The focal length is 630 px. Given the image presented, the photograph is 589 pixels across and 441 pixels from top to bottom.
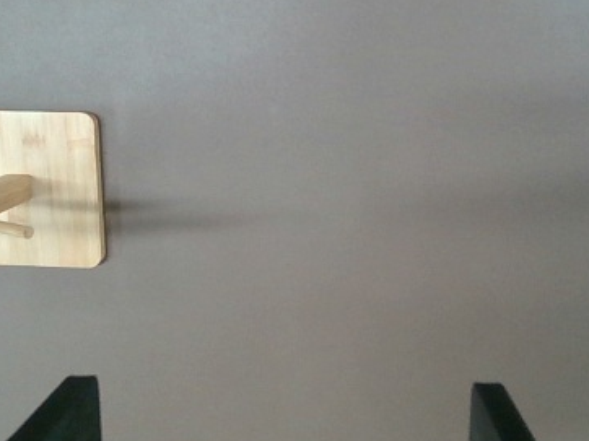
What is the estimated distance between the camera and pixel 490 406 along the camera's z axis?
137 mm

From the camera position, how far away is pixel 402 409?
69.5 cm

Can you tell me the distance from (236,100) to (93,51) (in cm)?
15.0

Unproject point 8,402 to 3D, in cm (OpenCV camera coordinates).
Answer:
(-32.0, 20.4, 73.6)

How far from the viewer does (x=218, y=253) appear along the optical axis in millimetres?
667

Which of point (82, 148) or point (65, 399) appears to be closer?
point (65, 399)

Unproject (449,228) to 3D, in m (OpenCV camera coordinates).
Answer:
(0.158, 0.008, 0.637)

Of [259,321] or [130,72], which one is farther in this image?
[259,321]

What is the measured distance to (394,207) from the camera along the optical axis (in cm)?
63.7

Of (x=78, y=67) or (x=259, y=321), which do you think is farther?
(x=259, y=321)

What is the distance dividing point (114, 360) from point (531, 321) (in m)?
0.450

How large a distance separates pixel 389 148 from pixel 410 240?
0.318ft

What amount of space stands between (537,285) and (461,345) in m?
0.102

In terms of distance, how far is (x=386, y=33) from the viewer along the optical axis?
1.945ft

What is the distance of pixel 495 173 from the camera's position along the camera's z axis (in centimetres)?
61.8

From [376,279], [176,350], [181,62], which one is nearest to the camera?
[181,62]

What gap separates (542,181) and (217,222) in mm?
332

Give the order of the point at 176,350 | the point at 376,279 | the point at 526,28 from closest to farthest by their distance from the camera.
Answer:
the point at 526,28 < the point at 376,279 < the point at 176,350

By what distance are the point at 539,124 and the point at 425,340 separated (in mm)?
253

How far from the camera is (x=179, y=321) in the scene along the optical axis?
0.692m

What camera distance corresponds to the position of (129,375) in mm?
714

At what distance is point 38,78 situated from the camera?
2.086 ft

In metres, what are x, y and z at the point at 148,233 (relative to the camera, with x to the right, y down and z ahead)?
(-0.151, 0.013, 0.669)
